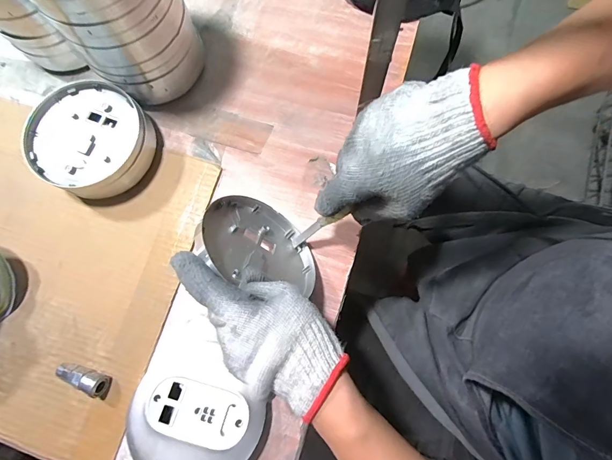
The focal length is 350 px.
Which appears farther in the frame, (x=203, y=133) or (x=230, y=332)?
(x=203, y=133)

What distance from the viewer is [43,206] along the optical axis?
43.6cm

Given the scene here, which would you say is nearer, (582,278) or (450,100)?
(450,100)

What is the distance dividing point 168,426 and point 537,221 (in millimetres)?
512

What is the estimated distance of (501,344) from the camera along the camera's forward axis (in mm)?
308

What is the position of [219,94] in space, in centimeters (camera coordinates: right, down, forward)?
(-11.6, -18.2, 46.6)

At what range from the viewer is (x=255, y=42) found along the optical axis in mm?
481

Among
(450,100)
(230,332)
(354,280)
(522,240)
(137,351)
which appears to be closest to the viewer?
(450,100)

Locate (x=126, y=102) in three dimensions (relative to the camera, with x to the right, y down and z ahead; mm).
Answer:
(-220, -156, 423)

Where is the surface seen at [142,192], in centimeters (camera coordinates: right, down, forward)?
(-20.7, -4.8, 43.8)

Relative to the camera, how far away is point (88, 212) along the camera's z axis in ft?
1.414

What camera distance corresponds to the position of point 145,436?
34.1 cm

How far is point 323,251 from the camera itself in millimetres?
416

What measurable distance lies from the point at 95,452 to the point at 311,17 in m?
0.597

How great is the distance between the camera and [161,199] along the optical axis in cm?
43.2

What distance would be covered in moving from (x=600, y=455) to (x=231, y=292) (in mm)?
261

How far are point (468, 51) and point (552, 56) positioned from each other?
3.807 ft

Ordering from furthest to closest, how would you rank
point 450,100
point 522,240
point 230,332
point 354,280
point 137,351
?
point 354,280 → point 522,240 → point 137,351 → point 230,332 → point 450,100

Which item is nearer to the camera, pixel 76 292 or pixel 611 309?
pixel 611 309

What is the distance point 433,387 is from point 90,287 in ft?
1.432

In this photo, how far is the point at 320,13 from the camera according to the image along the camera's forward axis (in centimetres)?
48.6

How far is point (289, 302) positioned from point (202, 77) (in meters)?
0.349

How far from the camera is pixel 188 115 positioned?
1.514ft
